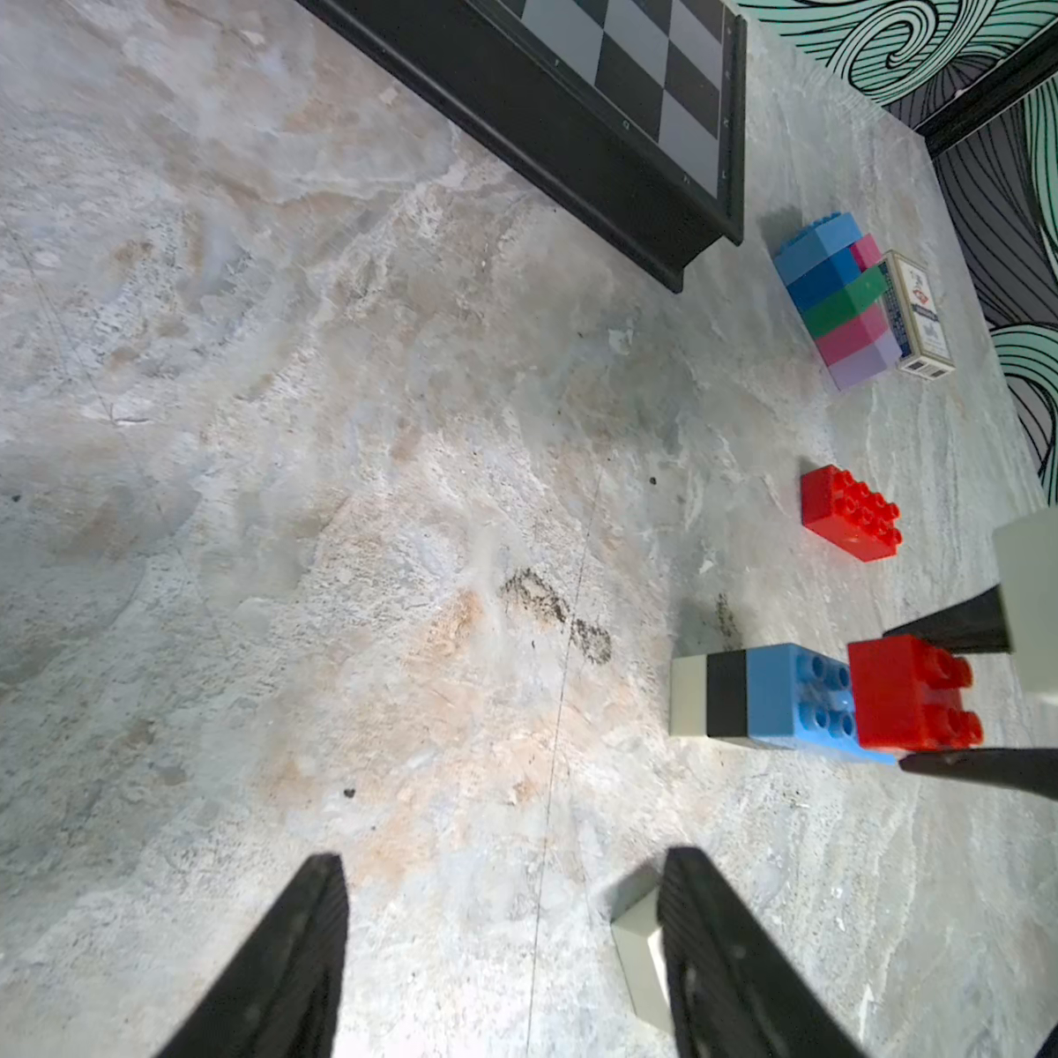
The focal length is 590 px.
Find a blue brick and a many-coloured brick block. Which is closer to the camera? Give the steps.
Blue brick: at (832, 233), depth ≈ 39.1 cm
Many-coloured brick block: at (909, 677), depth ≈ 20.2 cm
Compare the depths: 20.2 < 39.1
Closer to the camera: many-coloured brick block
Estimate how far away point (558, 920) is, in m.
0.203
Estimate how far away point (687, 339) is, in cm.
32.8
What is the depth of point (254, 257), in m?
0.204
